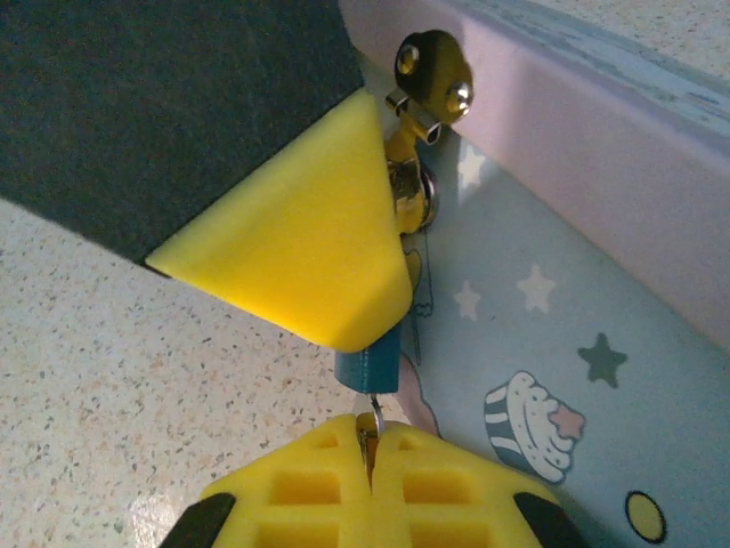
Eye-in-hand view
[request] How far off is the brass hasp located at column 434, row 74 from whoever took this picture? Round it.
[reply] 3 inches.
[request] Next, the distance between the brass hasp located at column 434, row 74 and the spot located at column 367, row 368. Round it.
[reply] 2 inches.
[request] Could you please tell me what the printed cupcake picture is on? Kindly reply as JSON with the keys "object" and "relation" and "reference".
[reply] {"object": "printed cupcake picture", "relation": "on", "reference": "light blue side of the box"}
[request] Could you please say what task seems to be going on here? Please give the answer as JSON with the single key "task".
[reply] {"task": "using the gripper to handle a small item with a thin metal loop beside a latched, patterned box"}
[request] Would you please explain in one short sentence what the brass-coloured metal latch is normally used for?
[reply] It is normally used to fasten a lid or door shut.
